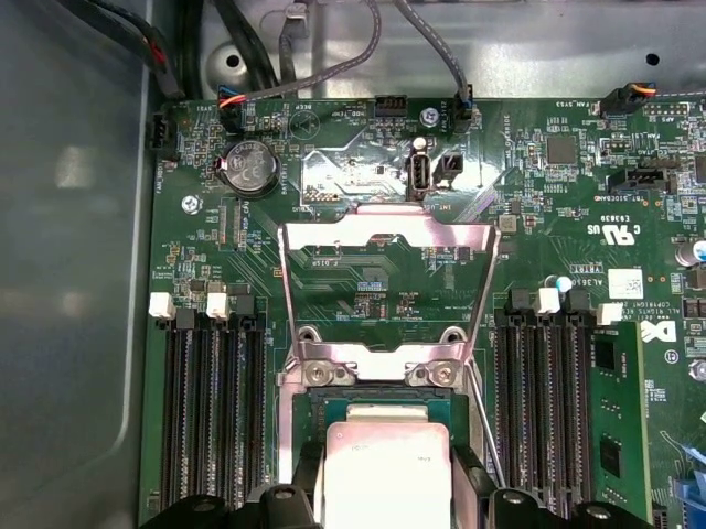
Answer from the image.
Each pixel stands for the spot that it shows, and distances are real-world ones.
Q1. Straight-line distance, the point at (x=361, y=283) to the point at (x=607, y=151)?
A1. Close to 11.1 cm.

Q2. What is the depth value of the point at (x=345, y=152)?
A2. 17.5 cm, roughly.

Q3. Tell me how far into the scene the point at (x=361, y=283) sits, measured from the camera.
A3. It's roughly 16.9 cm from the lens.

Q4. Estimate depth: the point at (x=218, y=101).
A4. About 15.9 cm from the camera.

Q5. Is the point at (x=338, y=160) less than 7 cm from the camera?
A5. No.

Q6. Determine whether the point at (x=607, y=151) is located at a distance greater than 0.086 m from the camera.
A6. Yes.

